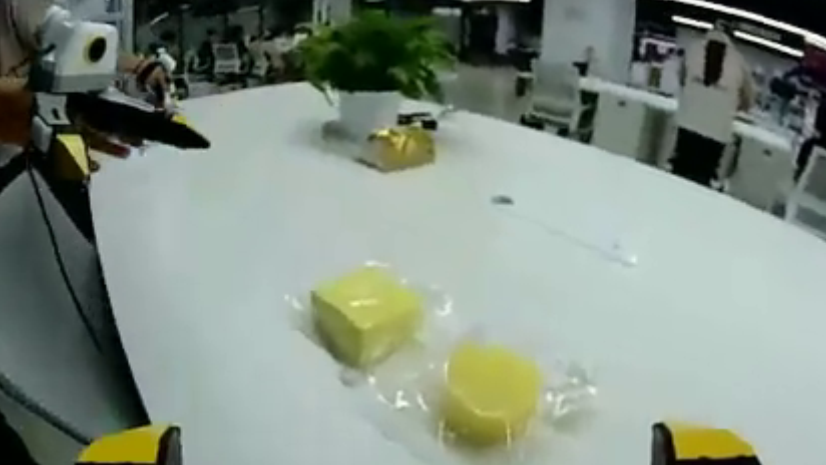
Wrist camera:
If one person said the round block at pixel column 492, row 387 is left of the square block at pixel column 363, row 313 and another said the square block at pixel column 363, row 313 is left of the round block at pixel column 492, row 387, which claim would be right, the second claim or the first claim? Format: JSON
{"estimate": "the second claim"}

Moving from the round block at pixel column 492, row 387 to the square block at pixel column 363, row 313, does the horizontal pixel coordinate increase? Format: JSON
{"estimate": "no"}

